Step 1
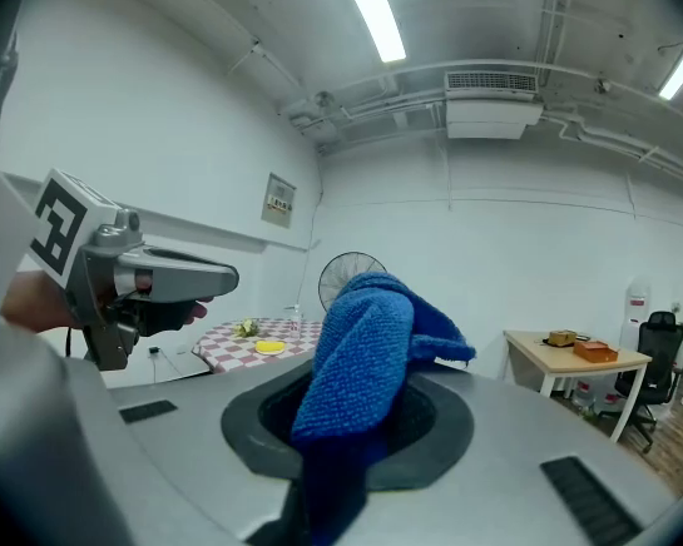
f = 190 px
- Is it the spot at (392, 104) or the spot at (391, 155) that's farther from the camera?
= spot at (391, 155)
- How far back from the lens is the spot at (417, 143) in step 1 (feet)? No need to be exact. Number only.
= 6
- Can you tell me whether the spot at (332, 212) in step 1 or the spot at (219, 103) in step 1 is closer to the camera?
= spot at (219, 103) in step 1
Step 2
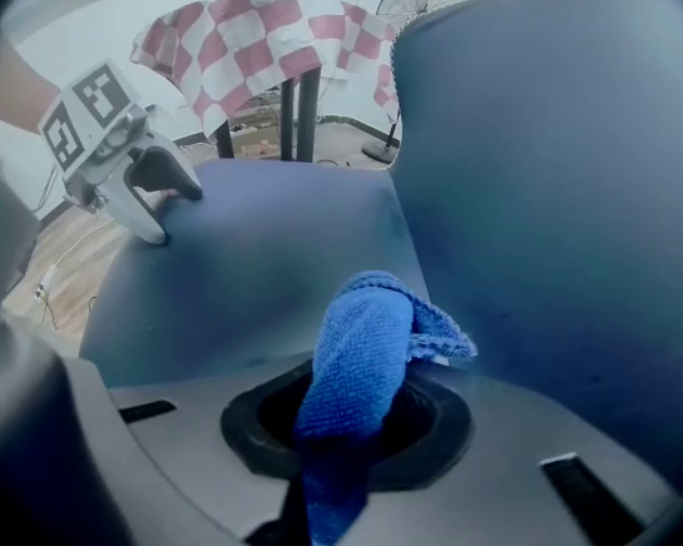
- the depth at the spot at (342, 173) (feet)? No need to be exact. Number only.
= 1
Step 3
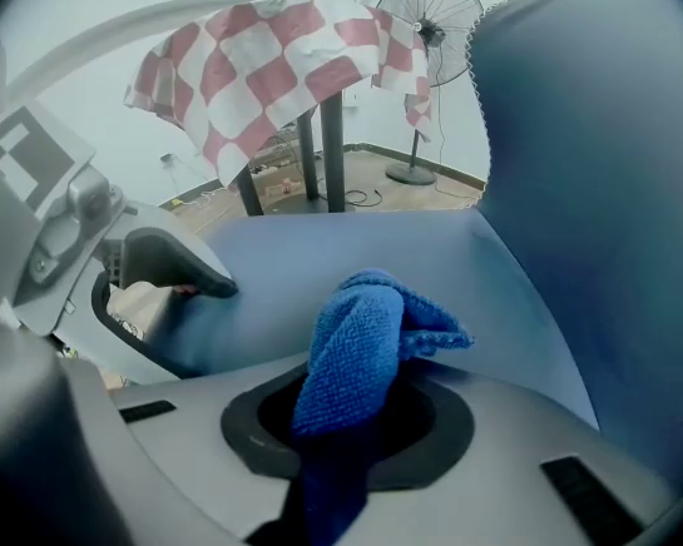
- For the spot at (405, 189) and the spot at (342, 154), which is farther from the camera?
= spot at (405, 189)
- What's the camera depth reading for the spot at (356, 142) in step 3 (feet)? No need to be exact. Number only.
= 6
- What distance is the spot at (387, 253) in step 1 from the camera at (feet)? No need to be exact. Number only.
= 7
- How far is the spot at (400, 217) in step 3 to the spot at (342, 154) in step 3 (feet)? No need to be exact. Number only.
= 2
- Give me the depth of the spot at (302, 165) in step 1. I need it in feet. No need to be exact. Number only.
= 7
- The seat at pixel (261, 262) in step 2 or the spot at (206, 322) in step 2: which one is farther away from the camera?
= seat at pixel (261, 262) in step 2
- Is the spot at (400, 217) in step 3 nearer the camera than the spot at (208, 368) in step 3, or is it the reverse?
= spot at (208, 368) in step 3
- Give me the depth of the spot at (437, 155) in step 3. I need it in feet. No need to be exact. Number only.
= 4
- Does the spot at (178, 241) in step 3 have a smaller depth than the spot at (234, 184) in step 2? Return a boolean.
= true
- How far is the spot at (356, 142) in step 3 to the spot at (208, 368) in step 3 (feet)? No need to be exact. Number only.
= 7
